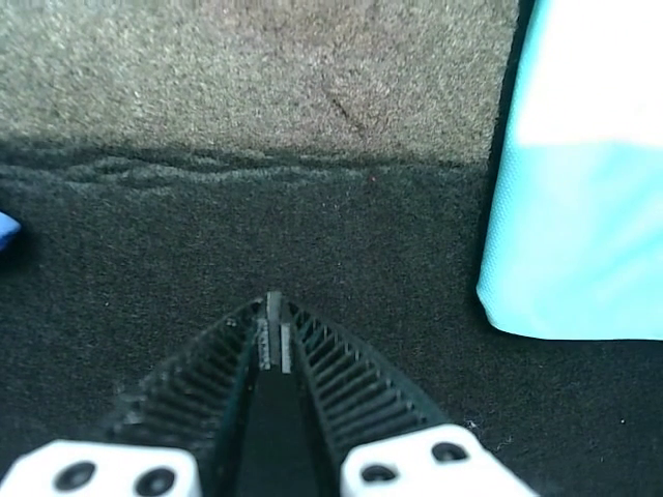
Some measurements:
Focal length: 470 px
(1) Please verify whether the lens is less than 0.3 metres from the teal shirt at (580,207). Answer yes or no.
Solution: yes
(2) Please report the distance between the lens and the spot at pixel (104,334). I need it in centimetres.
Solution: 19.9
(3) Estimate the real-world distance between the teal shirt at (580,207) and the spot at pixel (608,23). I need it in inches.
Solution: 2.8
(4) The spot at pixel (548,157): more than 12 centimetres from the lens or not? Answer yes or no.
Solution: yes
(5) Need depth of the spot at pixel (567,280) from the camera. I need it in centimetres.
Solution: 19.1
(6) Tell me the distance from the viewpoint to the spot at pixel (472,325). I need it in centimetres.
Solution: 19.7
